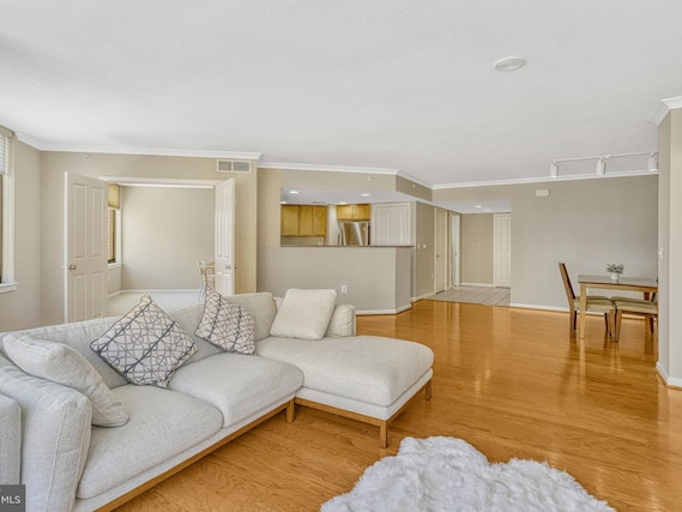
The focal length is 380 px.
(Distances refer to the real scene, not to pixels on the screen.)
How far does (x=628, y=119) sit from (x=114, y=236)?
8551 mm

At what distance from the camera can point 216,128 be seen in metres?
3.98

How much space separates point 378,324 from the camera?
218 inches

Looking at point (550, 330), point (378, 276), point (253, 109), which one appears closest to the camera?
point (253, 109)

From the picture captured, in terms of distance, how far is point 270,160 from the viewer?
539 centimetres

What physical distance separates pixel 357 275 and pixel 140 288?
496 centimetres

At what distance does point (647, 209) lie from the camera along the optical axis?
6.11 m

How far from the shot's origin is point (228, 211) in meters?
4.71

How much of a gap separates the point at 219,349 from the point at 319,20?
2.13 meters

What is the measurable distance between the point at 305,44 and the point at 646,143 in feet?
14.2

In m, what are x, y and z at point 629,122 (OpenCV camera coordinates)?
(2.79, -1.29, 3.80)

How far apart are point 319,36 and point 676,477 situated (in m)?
3.04

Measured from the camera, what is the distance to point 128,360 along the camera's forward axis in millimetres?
2008

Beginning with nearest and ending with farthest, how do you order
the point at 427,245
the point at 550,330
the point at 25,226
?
the point at 25,226 → the point at 550,330 → the point at 427,245

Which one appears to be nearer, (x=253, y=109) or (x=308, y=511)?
(x=308, y=511)

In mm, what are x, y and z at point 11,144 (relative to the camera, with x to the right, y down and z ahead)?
(-3596, -1215, 4009)

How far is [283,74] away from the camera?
274 cm

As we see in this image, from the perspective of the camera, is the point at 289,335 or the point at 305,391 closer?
the point at 305,391

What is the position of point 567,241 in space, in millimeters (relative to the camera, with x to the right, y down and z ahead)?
(3838, -245, 6639)

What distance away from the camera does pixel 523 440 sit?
233cm

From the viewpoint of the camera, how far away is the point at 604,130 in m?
4.03

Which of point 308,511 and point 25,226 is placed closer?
point 308,511

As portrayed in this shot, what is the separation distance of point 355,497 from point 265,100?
2.91m
